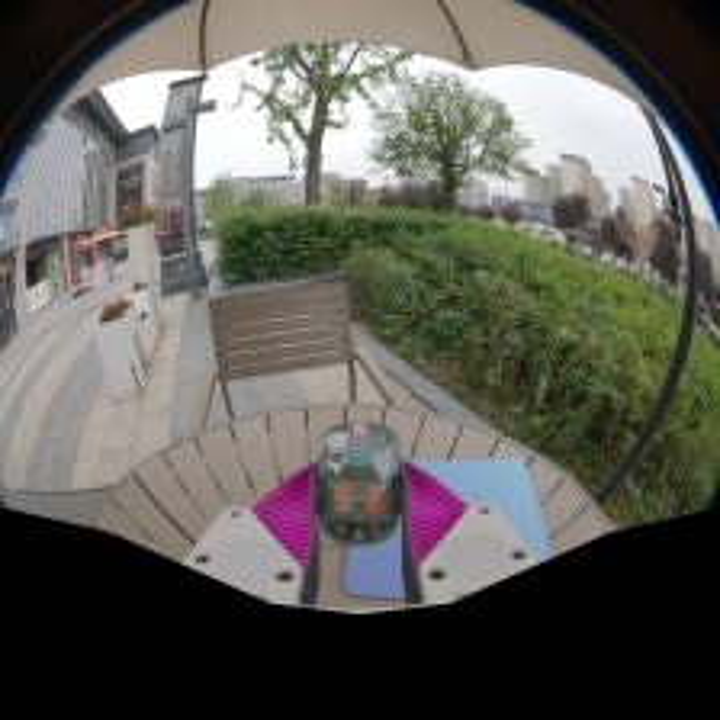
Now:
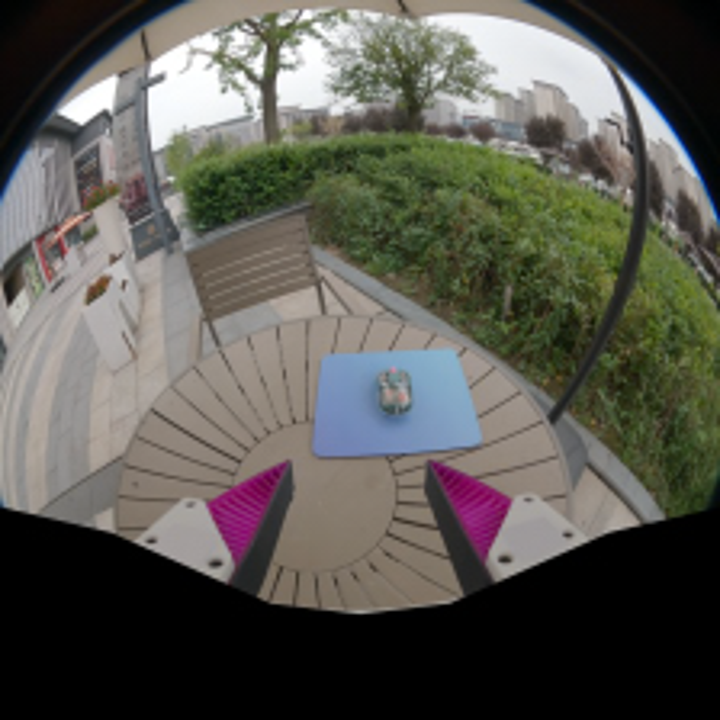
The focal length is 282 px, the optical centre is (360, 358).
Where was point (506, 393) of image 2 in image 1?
[575, 508]
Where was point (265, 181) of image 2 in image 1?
[301, 243]
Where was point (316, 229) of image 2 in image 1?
[347, 303]
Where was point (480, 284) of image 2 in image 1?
[513, 374]
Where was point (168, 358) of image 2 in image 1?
[175, 406]
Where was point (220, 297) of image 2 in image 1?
[239, 356]
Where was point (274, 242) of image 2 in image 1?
[309, 307]
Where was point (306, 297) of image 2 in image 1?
[332, 373]
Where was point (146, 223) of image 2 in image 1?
[177, 260]
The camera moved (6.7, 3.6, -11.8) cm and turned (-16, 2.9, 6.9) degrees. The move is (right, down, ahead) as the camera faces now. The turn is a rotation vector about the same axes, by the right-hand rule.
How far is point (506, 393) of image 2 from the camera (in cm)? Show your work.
Same point in image 1: (575, 508)
Lens distortion: too large to triangulate
Depth by eye ≈ 45.8 cm
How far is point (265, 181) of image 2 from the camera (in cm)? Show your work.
Same point in image 1: (301, 243)
Lens distortion: too large to triangulate
Depth by eye ≈ 264.9 cm
